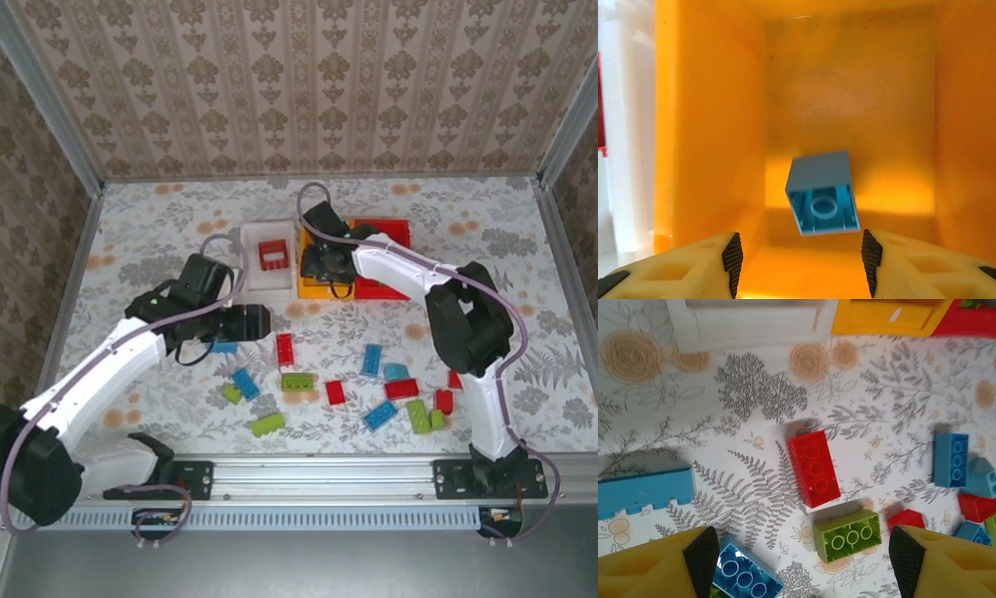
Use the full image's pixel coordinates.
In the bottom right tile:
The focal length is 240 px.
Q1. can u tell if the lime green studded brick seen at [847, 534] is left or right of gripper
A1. right

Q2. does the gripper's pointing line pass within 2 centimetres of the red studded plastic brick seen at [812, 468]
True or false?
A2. false

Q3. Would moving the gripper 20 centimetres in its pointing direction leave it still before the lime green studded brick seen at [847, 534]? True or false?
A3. false

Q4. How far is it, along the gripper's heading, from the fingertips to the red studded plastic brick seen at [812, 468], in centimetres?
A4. 11.7 centimetres

